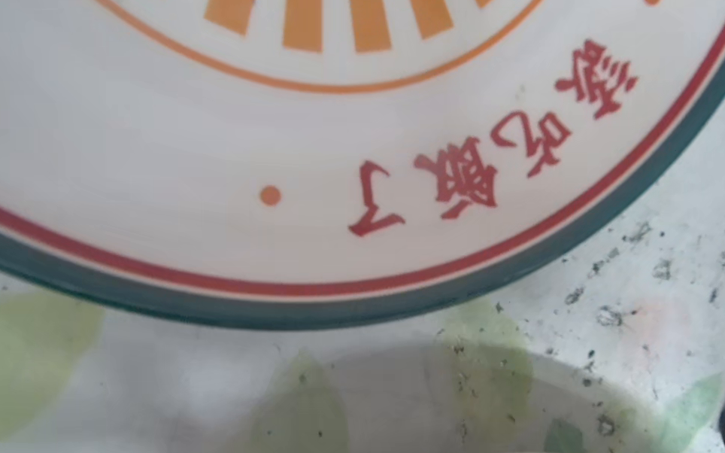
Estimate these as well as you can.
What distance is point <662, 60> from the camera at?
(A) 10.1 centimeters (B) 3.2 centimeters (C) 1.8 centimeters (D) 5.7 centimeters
A
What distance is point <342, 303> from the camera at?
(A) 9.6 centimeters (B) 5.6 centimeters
A
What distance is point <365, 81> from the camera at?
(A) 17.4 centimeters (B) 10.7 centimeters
B
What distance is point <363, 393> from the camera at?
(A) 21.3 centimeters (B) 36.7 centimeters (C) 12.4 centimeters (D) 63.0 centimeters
C
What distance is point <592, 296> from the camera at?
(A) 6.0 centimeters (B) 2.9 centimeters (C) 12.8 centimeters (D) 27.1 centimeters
C
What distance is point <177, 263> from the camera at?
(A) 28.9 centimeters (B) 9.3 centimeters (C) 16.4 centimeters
B
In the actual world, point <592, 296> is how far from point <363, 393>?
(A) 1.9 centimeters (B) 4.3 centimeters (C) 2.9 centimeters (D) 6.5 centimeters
D
